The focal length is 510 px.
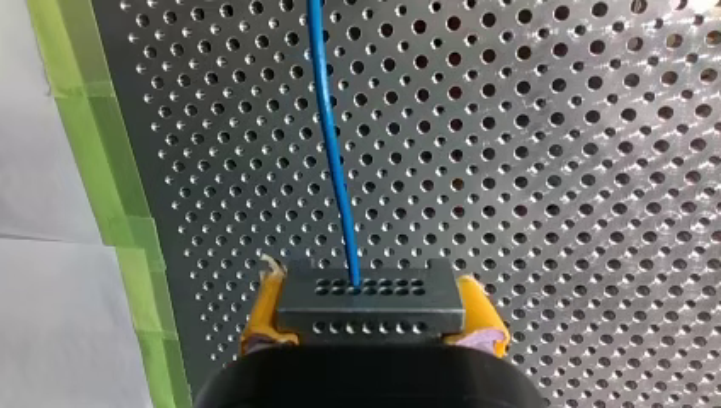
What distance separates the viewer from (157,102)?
14.10 inches

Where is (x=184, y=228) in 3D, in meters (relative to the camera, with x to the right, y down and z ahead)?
(-0.139, 0.008, 0.399)

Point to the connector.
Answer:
[371,310]

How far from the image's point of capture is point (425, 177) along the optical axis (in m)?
0.34

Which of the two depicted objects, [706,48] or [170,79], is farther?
[170,79]

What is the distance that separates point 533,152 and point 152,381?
1.267 ft

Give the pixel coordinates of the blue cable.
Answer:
[334,153]

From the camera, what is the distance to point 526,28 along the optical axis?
297 mm

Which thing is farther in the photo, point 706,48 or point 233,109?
point 233,109

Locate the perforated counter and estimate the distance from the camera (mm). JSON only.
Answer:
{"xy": [553, 170], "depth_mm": 326}

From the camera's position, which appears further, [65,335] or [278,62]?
[65,335]

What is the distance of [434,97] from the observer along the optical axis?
32.2 cm

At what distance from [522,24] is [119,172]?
0.983ft

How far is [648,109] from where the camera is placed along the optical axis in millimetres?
302

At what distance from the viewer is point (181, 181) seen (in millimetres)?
380

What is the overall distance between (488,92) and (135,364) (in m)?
0.39

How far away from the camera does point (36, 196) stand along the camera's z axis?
1.350ft

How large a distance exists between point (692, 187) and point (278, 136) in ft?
0.88

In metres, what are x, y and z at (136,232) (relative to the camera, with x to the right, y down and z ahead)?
(-0.179, 0.011, 0.406)

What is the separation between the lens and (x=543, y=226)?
343 millimetres
